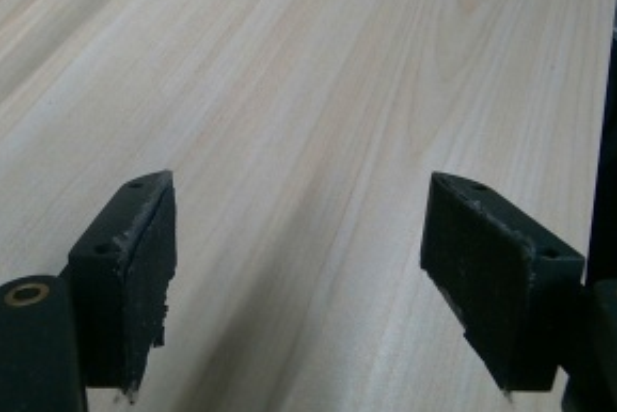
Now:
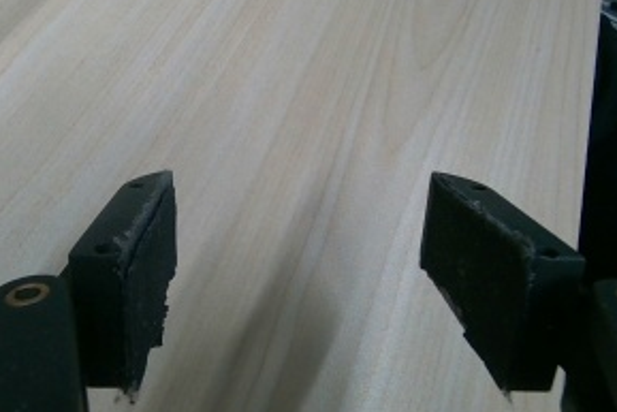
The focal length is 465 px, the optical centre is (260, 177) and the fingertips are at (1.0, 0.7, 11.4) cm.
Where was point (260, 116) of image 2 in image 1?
[295, 118]
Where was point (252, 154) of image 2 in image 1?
[288, 152]
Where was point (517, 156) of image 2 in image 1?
[532, 165]
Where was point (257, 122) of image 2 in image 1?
[292, 124]
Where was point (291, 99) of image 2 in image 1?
[324, 103]
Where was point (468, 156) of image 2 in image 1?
[486, 163]
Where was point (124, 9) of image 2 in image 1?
[173, 17]
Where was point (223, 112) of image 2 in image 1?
[261, 113]
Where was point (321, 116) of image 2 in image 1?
[351, 120]
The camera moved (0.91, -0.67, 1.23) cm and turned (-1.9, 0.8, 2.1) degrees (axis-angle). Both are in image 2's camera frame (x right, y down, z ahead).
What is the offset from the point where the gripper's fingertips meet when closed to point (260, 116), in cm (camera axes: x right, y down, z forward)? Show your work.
Same point in image 1: (295, 118)
Lens distortion: small
Without the rotation = (295, 118) rotated by (1.9, -0.8, -2.1) degrees = (286, 101)
Shift in x = 286 - 260 = 26 px
Pixels from centre = 286 - 260 = 26 px
Depth = (focal length · move right - pixels from centre · move ahead) / shift = (465 · 0.91 - 26 · 1.23) / 26 = (423.15 - 31.98) / 26 = 391.17 / 26 = 15.0 cm
Right of the camera = (x - centre x) · depth / focal length = (260 - 260) · 15.0 / 465 = 0.0 cm
Down from the camera = (y - centre y) · depth / focal length = (116 - 177) · 15.0 / 465 = -2.0 cm
Offset = (right, down, depth) - fingertips = (0.0, -2.0, 15.0) - (1.0, 0.7, 11.4) = (-1.0, -2.7, 3.6) cm
Between the fingers? no
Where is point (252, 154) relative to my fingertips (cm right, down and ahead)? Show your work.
Same point in image 1: (288, 152)
Lens distortion: small
Without the rotation = (288, 152) rotated by (1.9, -0.8, -2.1) degrees = (280, 136)
Shift in x = 280 - 252 = 28 px
Pixels from centre = 280 - 260 = 20 px
Depth = (focal length · move right - pixels from centre · move ahead) / shift = (465 · 0.91 - 20 · 1.23) / 28 = (423.15 - 24.6) / 28 = 398.55 / 28 = 14.2 cm
Right of the camera = (x - centre x) · depth / focal length = (252 - 260) · 14.2 / 465 = -0.2 cm
Down from the camera = (y - centre y) · depth / focal length = (154 - 177) · 14.2 / 465 = -0.7 cm
Offset = (right, down, depth) - fingertips = (-0.2, -0.7, 14.2) - (1.0, 0.7, 11.4) = (-1.2, -1.4, 2.8) cm
Between the fingers? no
